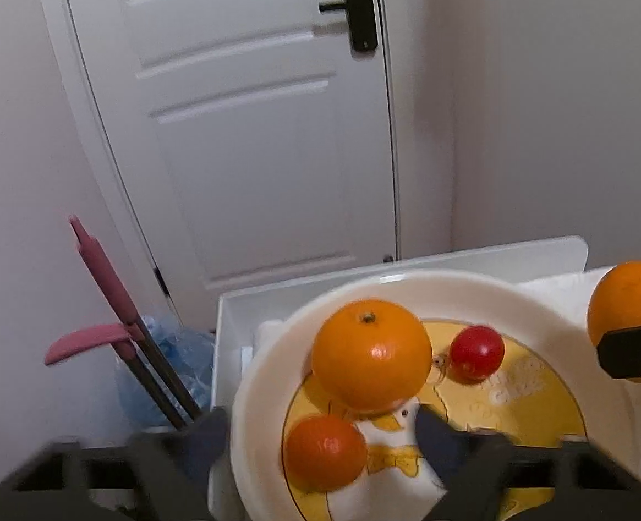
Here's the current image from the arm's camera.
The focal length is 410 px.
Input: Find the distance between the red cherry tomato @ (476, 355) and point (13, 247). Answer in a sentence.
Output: Going straight from the red cherry tomato @ (476, 355) to point (13, 247) covers 30 inches.
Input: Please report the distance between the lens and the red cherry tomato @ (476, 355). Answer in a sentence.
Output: The scene depth at the red cherry tomato @ (476, 355) is 8 inches.
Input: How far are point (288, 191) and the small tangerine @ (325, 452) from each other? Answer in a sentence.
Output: Point (288, 191) and the small tangerine @ (325, 452) are 41 inches apart.
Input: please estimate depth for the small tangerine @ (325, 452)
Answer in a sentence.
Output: From the lens, the small tangerine @ (325, 452) is about 6 inches away.
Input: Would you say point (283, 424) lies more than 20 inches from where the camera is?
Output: no
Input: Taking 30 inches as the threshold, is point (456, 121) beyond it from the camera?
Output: yes
